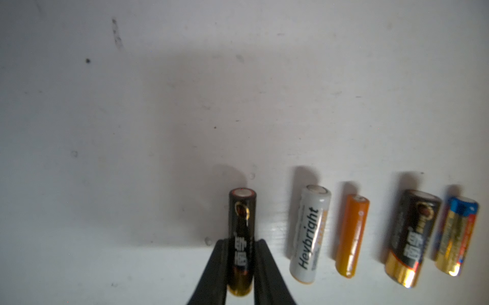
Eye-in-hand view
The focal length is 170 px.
(1) Based on this photo, what's the distance between the white Heybright battery seen at (309, 235) and the black-and-gold battery seen at (241, 211), in cm? Tell me briefly.
Solution: Roughly 3.7 cm in a straight line.
(2) How far is the orange battery seen at (352, 235) from where the picture was taken, in cm? Tell me briefly.
Solution: Around 9.2 cm.
(3) Report the depth value at the black-and-gold battery seen at (241, 211). I need it in cm. Tell me briefly.
Solution: Somewhere near 8.1 cm.
(4) Could you work out the distance between the fatter black-gold battery seen at (411, 237) and the white worktop seen at (106, 132), in cm? Tell me briefly.
Solution: My estimate is 16.7 cm.
(5) Tell me the distance from the viewpoint to the fatter black-gold battery seen at (411, 237). I need it in cm. Tell me briefly.
Solution: Close to 9.0 cm.
